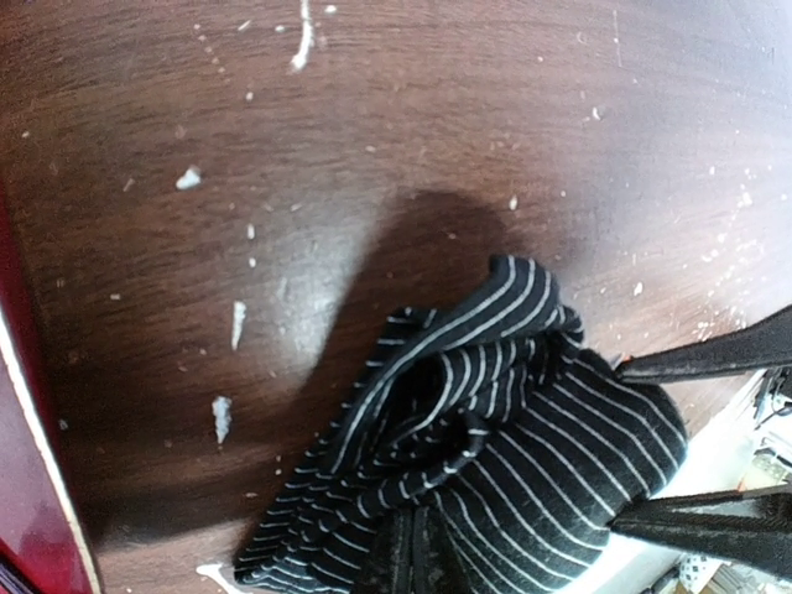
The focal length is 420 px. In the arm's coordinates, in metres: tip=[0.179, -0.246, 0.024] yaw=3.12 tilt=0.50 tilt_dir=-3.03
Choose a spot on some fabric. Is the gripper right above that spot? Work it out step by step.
Fabric: pixel (483, 417)
Going straight down, the gripper lands at: (379, 476)
Offset right in the picture ≈ 0.020 m
Offset up in the picture ≈ 0.023 m
Picture right, in the arm's axes = (cos(yaw), sin(yaw)) = (cos(3.12), sin(3.12)) = (-1.000, 0.022)
Picture up, in the arm's axes = (-sin(yaw), cos(yaw)) = (-0.022, -1.000)
Move = offset right × picture right + offset up × picture up = 0.020 × (-1.000, 0.022) + 0.023 × (-0.022, -1.000) = (-0.021, -0.023) m
Goal = tip + move = (0.179, -0.246) + (-0.021, -0.023) = (0.158, -0.269) m
Length of the move = √((-0.021)² + (-0.023)²) = 0.031 m
Lined up (within 0.02 m)? 0.031 ≥ 0.02, so no
